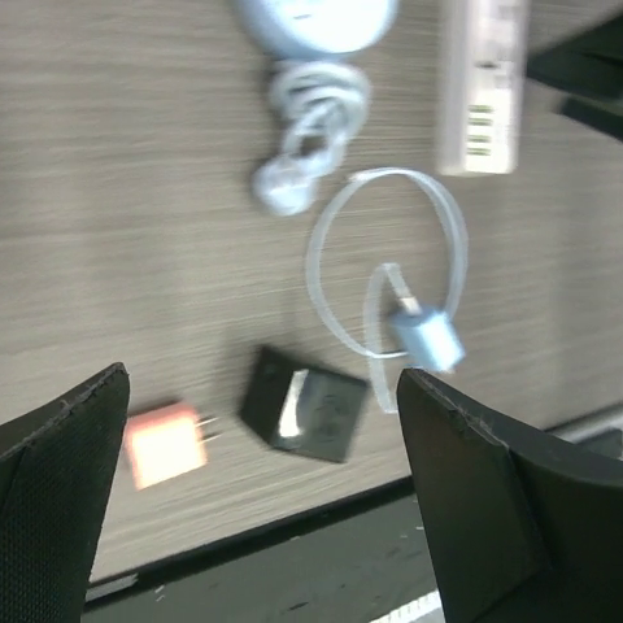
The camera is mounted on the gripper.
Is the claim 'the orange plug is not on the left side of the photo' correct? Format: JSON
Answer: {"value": "no"}
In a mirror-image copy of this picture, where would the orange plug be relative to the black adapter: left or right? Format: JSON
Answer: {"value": "right"}
